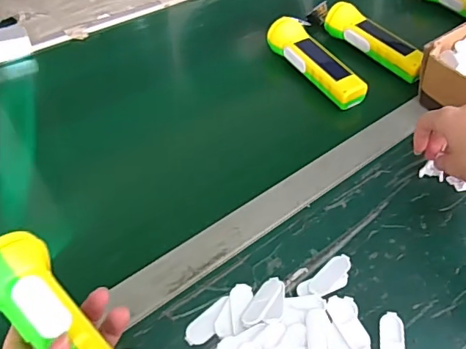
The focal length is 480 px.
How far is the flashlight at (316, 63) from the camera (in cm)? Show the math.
Endpoints: (272, 22), (363, 100)
True size ≈ 16.2 cm
Apparent size = √((363 - 272)² + (100 - 22)²) = 120 px
Depth = focal length · true size / apparent size = 480 · 16.2 / 120 = 64.8 cm
